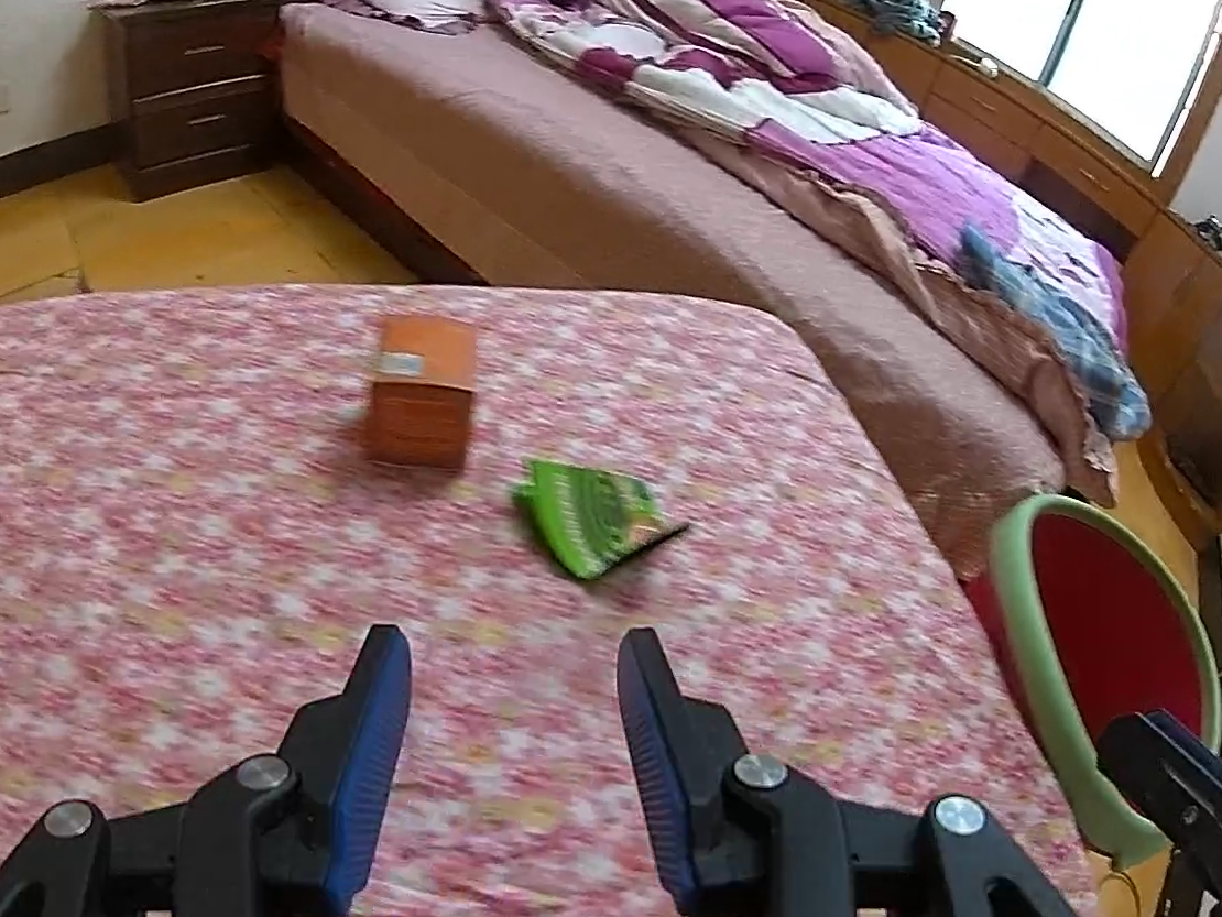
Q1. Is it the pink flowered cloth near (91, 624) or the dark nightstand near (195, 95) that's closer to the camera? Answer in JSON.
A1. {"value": "pink flowered cloth"}

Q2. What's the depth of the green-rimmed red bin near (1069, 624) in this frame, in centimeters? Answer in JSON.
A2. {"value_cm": 39}

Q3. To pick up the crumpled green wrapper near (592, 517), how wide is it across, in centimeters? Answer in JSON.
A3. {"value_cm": 6}

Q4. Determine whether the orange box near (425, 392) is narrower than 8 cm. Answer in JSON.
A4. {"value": true}

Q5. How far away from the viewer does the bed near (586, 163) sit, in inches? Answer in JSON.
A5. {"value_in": 36}

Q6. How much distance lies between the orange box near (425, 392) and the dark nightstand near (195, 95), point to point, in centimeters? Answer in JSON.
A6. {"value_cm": 161}

